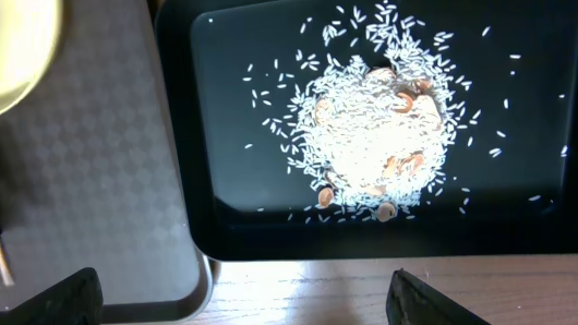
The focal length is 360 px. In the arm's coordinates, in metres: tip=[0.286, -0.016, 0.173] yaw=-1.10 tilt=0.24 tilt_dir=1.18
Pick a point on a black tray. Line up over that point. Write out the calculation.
Black tray: pixel (229, 21)
Spot straight below the gripper: (278, 159)
Gap right in the image ≈ -0.038 m
Gap up in the image ≈ 0.099 m
Image right, in the arm's axes = (cos(yaw), sin(yaw)) = (cos(-1.10), sin(-1.10)) = (0.454, -0.891)
Image up, in the arm's axes = (-sin(yaw), cos(yaw)) = (0.891, 0.454)
Move = gap right × image right + gap up × image up = -0.038 × (0.454, -0.891) + 0.099 × (0.891, 0.454) = (0.071, 0.079) m
Target = tip + move = (0.286, -0.016) + (0.071, 0.079) = (0.357, 0.063) m
Length of the move = √(0.071² + 0.079²) = 0.106 m
Already lined up (within 0.02 m)? 0.106 ≥ 0.02, so no
